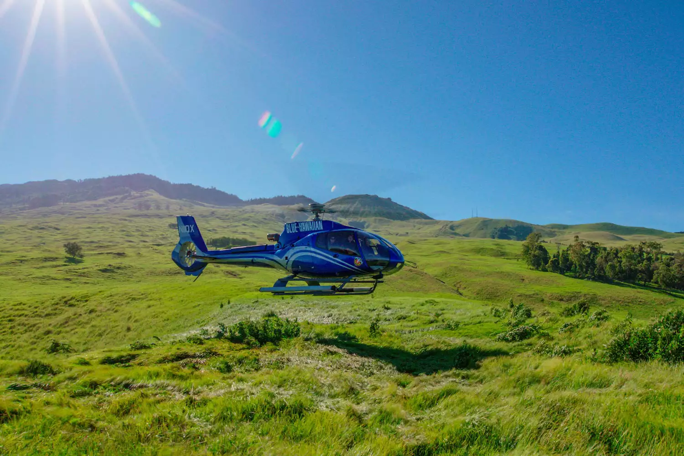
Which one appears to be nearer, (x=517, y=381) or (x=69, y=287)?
(x=517, y=381)

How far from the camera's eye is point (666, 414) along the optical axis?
5973 mm

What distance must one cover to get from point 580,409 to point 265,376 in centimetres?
821

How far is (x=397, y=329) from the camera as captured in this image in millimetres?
23281

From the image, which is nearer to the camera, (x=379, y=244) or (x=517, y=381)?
(x=517, y=381)

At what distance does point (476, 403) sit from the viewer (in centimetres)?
770

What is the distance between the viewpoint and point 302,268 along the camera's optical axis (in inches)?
884

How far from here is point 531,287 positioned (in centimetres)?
7994

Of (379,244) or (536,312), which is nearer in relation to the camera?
(379,244)

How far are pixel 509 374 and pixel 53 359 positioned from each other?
17.1 m

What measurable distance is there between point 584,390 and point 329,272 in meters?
15.3

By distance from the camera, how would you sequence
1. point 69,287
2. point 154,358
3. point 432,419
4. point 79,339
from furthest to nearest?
1. point 69,287
2. point 79,339
3. point 154,358
4. point 432,419

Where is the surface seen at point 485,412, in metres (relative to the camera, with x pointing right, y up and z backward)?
(3.06, -3.92, -6.81)

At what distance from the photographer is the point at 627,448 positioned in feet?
16.5

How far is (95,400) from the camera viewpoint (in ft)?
25.6

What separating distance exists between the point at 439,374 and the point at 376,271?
912 centimetres

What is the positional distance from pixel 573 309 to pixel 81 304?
67.1 meters

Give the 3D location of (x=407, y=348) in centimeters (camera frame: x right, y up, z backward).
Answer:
(347, -638, -1698)

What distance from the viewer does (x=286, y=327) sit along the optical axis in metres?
20.3

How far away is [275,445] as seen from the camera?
17.9 feet

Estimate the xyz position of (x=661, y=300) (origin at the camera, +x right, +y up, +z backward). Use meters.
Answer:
(73.35, -16.57, -73.38)

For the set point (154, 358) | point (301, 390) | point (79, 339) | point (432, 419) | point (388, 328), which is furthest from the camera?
point (79, 339)

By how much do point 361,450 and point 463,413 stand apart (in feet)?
9.98
